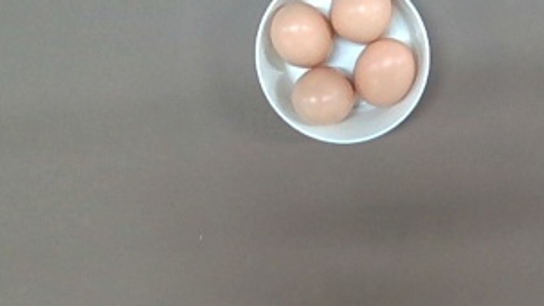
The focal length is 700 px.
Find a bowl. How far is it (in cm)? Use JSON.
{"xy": [409, 18], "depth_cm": 47.7}
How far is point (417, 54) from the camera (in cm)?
49.0
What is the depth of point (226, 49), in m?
0.52
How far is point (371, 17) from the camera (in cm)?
45.6
